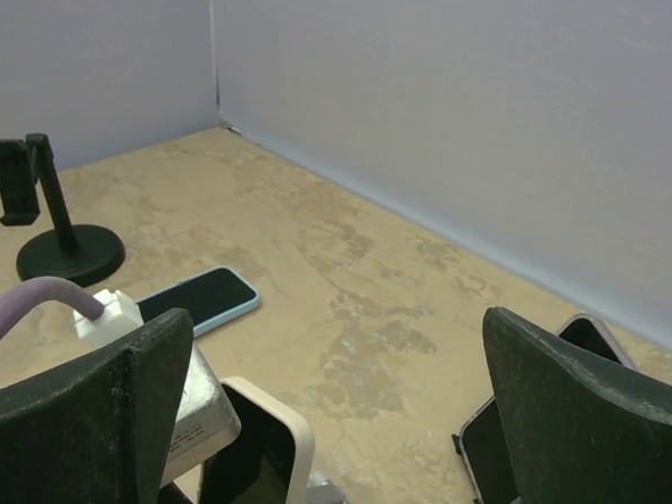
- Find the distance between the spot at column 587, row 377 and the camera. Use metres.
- 0.089 metres.
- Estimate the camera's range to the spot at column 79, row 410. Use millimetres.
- 85 millimetres.
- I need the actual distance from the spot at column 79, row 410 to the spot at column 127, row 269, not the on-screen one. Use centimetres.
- 52.1 centimetres.
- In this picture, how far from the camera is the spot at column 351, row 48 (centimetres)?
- 69.0 centimetres.
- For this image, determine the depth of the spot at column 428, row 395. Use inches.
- 17.8 inches.
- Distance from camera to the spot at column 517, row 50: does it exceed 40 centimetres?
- Yes.
